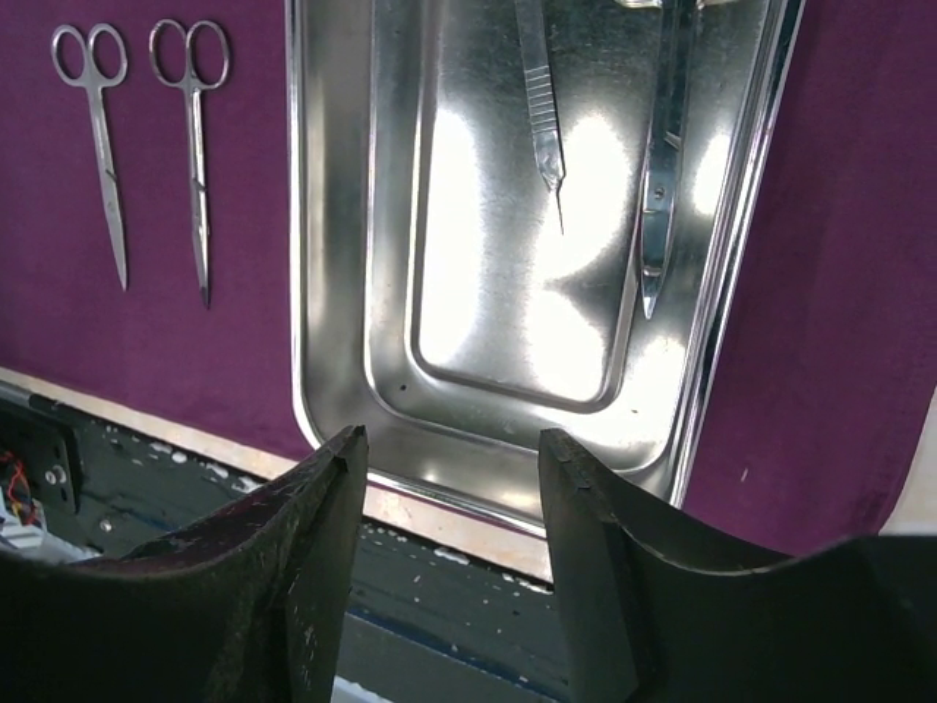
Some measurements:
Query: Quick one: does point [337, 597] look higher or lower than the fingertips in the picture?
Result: Lower
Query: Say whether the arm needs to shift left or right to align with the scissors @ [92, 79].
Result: Left
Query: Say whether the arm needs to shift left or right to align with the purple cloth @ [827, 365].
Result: Right
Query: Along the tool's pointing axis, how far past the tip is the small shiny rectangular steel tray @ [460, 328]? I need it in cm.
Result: 9.1 centimeters
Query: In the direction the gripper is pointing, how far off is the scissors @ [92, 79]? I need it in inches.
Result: 8.7 inches
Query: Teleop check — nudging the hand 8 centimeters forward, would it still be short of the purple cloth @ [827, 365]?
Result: No
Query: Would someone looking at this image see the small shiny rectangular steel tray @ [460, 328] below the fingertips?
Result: No
